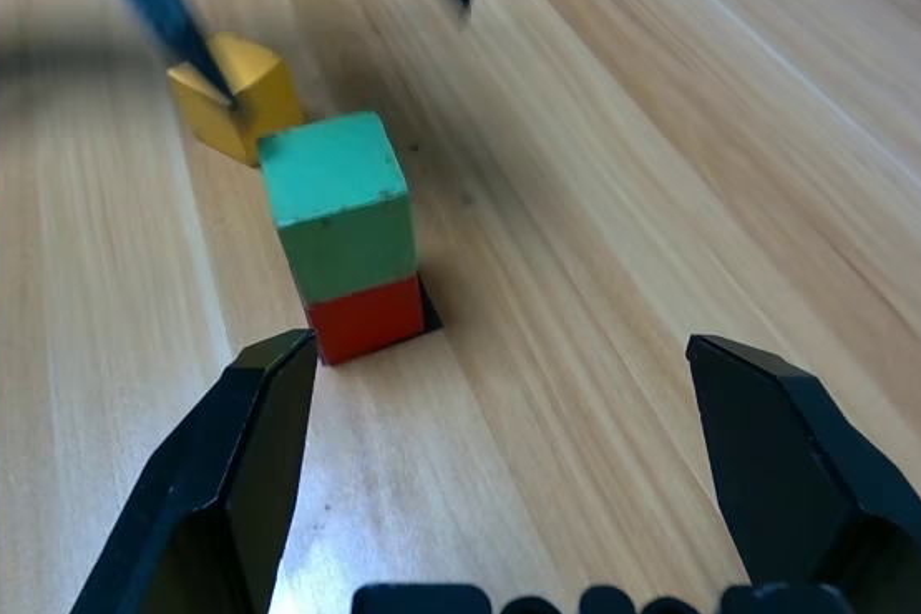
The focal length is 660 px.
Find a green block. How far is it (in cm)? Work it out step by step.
Location: (334, 175)
Edges: (319, 121), (361, 289)
Apparent size = sqrt((361 - 319)**2 + (289 - 121)**2) = 173 px
True size ~ 5.6 cm
Depth = focal length * true size / apparent size = 660 * 5.6 / 173 = 21.4 cm
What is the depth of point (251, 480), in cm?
8.9
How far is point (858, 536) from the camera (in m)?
0.080
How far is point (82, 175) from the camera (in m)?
0.309
